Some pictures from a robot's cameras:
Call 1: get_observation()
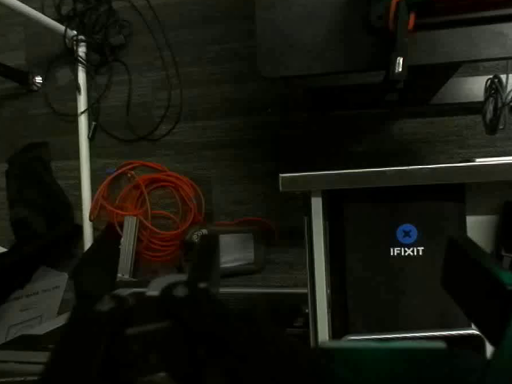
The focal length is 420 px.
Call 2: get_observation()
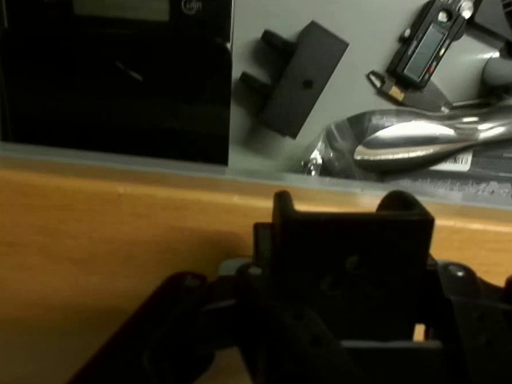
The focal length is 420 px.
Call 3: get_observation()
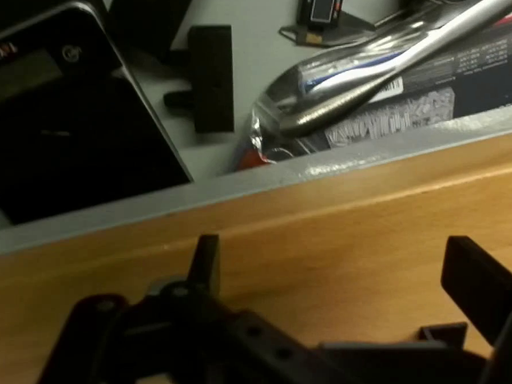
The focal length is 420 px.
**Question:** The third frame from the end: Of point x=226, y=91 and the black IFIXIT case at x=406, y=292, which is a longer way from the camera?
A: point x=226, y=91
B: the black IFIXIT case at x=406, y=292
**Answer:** A

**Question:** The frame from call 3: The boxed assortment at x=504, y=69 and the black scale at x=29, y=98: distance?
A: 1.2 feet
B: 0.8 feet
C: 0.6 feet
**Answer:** A

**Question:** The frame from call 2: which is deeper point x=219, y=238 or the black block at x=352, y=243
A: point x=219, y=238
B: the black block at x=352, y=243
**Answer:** A

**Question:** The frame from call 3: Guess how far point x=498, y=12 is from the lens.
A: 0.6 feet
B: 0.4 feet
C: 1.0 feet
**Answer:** C

